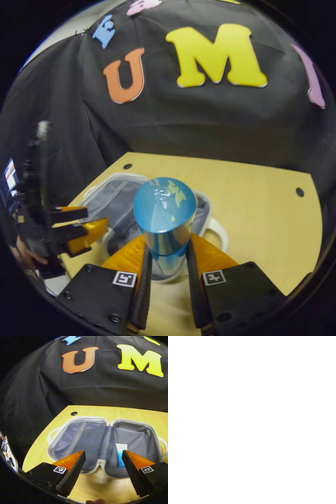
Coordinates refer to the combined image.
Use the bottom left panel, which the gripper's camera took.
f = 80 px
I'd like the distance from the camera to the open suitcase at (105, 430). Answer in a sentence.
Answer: In this image, the depth of the open suitcase at (105, 430) is roughly 27.5cm.
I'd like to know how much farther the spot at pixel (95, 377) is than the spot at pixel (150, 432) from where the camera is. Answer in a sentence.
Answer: Taking the spot at pixel (150, 432) as the reference, the spot at pixel (95, 377) is farther away by 20.8cm.
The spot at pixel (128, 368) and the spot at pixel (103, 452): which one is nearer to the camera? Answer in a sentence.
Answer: For the spot at pixel (128, 368) versus the spot at pixel (103, 452), closer to the camera is the spot at pixel (103, 452).
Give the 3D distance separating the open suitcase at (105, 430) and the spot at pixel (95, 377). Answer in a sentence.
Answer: Going straight from the open suitcase at (105, 430) to the spot at pixel (95, 377) covers 40.8cm.
